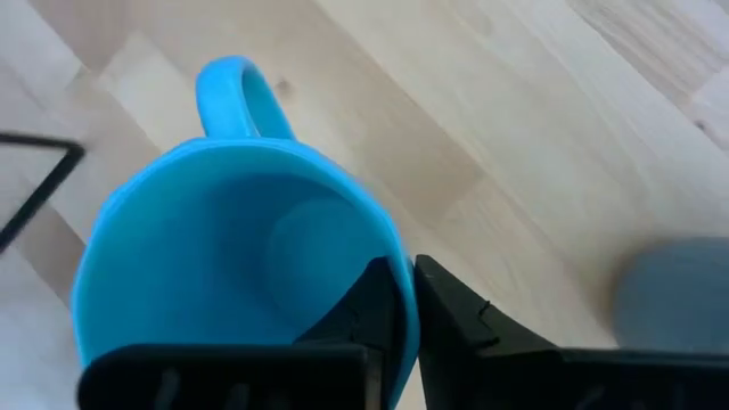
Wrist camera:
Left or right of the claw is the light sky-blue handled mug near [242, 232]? left
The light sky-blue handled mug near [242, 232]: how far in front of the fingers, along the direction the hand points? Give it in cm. 3.0 cm
